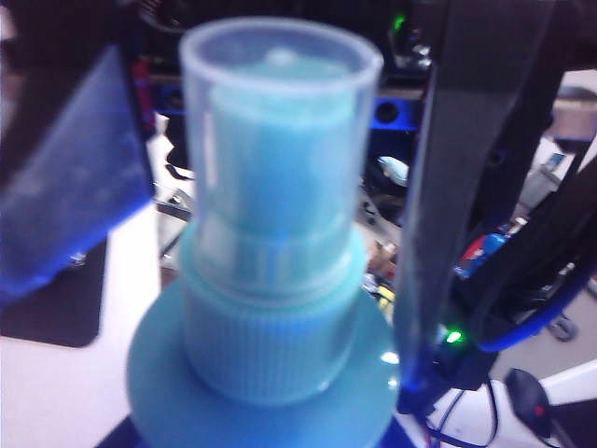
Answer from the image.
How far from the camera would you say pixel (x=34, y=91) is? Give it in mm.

68

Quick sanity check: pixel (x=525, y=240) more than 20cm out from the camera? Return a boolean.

True

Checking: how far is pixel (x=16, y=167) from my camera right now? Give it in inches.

2.5

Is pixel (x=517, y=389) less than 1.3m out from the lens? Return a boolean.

True

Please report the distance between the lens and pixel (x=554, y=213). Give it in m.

0.349

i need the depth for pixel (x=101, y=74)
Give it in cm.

7.8

